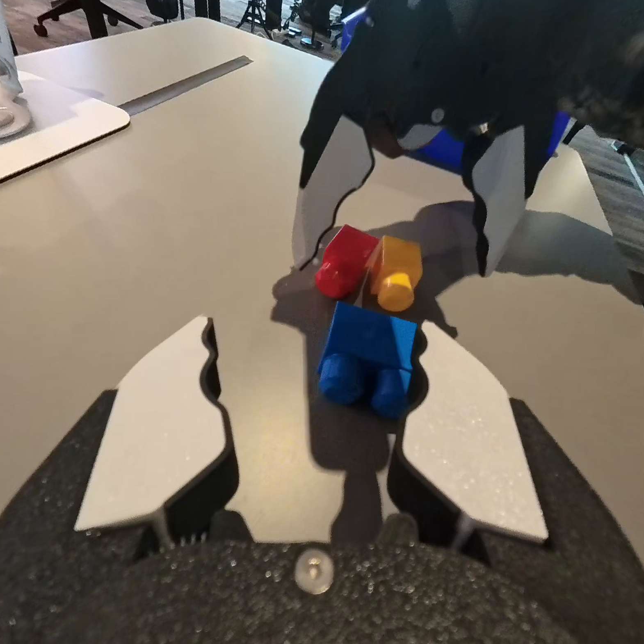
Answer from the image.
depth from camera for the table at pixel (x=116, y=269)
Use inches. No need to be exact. Roughly 9 inches
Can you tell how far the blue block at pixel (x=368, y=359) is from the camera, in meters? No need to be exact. Roughly 0.19 meters
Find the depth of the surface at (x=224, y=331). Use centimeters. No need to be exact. Roughly 22 centimeters
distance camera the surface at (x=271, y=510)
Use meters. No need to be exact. Roughly 0.16 meters
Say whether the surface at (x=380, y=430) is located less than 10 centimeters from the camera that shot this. Nope
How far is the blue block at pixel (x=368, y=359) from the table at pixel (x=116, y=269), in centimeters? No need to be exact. Roughly 19 centimeters
